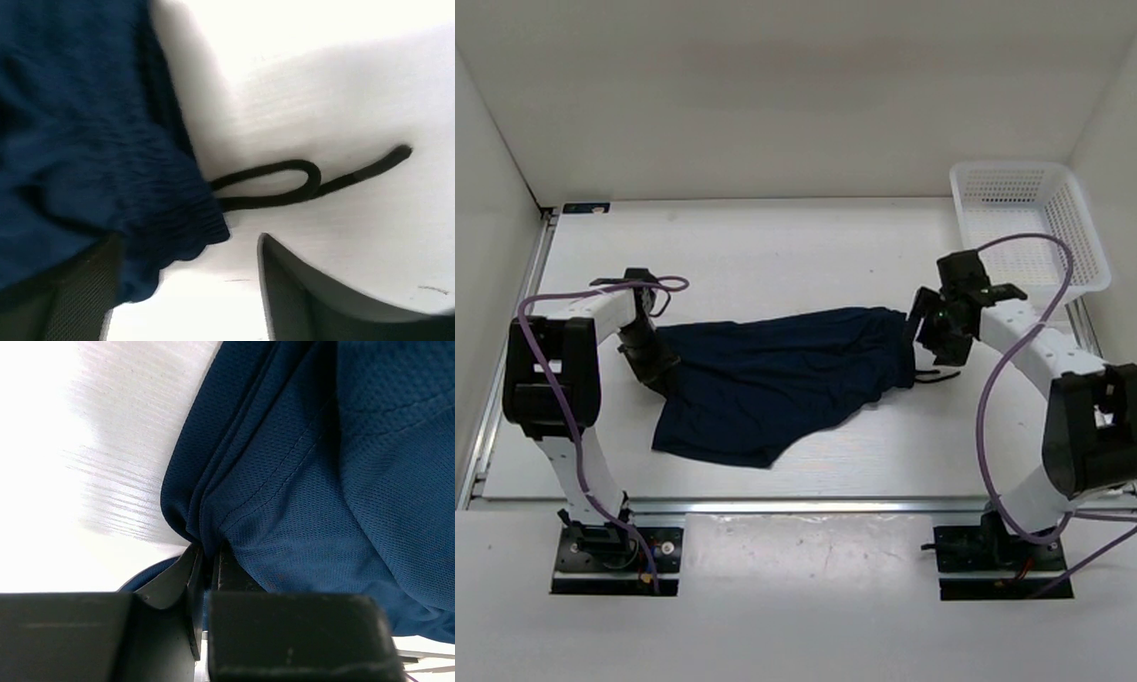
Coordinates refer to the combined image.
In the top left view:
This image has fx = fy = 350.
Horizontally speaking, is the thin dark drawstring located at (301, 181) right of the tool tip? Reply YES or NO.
YES

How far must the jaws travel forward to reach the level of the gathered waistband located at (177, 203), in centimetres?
3.8 cm

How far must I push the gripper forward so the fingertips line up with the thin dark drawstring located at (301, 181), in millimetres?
44 mm

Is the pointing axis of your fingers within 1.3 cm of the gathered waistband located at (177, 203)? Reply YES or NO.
NO

